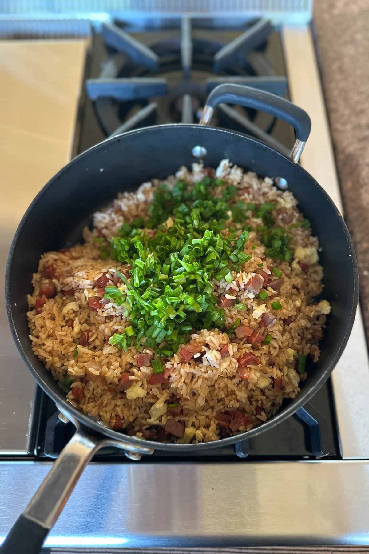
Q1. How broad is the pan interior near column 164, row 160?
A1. The pan interior near column 164, row 160: about 317mm.

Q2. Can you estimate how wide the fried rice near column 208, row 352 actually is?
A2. 272mm

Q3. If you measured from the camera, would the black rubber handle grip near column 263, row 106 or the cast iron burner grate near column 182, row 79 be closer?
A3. It's the black rubber handle grip.

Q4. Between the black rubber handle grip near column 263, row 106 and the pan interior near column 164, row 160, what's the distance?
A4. Roughly 130mm.

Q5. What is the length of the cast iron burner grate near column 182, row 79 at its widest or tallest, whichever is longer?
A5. Looks like 242mm.

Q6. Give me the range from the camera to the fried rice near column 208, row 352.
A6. It's roughly 503mm from the lens.

